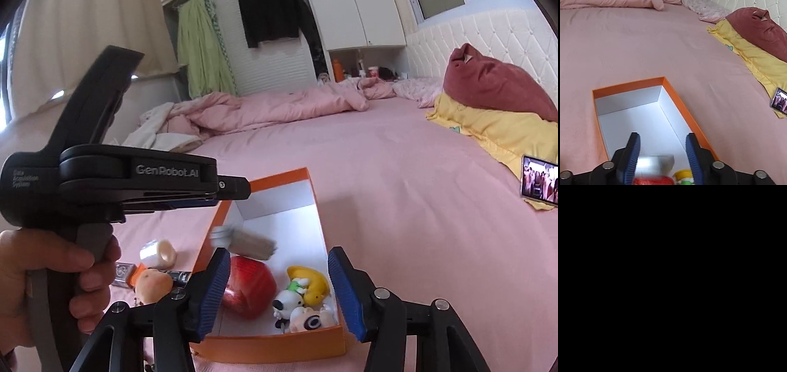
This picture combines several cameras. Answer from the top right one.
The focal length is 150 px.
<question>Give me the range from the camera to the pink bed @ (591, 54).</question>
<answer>351 millimeters.</answer>
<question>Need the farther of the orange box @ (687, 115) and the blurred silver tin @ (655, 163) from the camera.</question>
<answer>The orange box.</answer>
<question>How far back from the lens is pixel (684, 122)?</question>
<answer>233 millimeters.</answer>
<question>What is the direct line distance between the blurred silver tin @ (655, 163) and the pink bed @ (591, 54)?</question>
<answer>344 millimeters.</answer>
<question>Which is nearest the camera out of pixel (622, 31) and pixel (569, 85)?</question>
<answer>Pixel (569, 85).</answer>
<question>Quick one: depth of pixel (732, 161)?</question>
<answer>245 millimeters.</answer>
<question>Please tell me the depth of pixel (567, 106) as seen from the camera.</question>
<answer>225 millimeters.</answer>
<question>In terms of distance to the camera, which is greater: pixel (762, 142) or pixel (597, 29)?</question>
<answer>Pixel (597, 29).</answer>
